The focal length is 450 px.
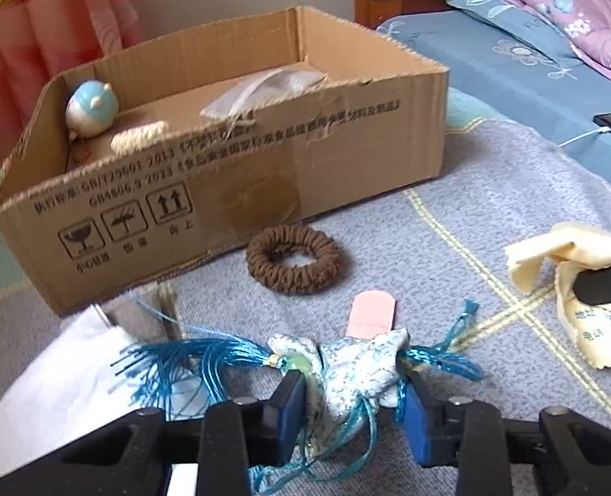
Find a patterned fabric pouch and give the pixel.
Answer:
[359, 370]

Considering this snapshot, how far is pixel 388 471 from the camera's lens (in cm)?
15.1

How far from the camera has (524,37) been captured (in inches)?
33.94

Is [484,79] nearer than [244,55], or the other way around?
[244,55]

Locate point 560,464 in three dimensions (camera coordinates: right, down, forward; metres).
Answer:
(0.046, 0.039, 0.064)

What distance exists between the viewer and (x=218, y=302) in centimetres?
22.4

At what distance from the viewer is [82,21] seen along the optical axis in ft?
2.009

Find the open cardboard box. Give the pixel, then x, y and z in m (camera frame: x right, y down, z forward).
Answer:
(240, 173), at (-0.033, -0.037, 0.220)

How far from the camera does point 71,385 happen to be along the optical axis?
0.164 meters

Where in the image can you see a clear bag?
(263,92)

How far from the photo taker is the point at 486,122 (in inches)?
13.07

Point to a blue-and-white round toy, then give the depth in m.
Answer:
(91, 109), 0.332 m

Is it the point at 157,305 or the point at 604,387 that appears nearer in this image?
the point at 604,387

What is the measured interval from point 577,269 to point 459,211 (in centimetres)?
10.0

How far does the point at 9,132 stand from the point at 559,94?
37.82 inches

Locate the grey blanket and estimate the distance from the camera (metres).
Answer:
(479, 245), 0.240 metres

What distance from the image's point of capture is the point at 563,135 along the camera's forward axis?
2.068 feet

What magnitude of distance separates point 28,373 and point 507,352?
221 millimetres

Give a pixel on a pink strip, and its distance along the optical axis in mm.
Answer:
(373, 314), 209 mm

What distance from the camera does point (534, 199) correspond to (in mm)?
263

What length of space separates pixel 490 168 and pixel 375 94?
112mm

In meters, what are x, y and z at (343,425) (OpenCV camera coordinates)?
(0.011, 0.057, 0.135)

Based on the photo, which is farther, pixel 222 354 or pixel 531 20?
pixel 531 20
